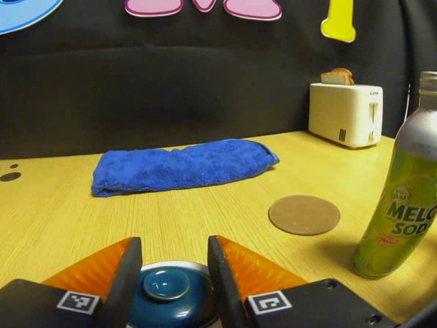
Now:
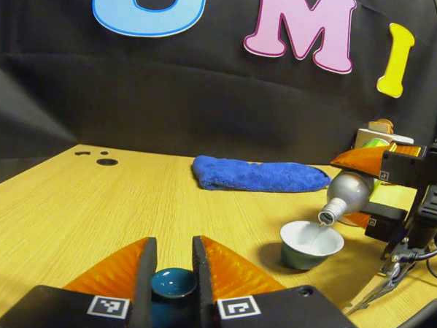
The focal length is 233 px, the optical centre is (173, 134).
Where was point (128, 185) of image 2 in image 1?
[14, 204]
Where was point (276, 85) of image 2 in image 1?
[181, 48]
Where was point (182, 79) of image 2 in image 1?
[63, 67]
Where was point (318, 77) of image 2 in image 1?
[238, 29]
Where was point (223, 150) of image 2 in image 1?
[137, 139]
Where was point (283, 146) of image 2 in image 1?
[212, 121]
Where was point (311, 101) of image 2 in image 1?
[234, 60]
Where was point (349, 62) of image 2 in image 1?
[277, 5]
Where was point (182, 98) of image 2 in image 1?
[70, 89]
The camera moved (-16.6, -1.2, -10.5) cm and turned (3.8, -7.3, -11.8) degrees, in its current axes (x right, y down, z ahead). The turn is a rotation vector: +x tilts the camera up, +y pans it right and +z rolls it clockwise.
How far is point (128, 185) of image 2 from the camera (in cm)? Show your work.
In image 1: (14, 204)
Lens distortion: too large to triangulate
Depth ~ 44.4 cm
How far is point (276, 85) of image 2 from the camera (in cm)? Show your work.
In image 1: (181, 48)
Lens distortion: too large to triangulate
Depth ~ 58.7 cm
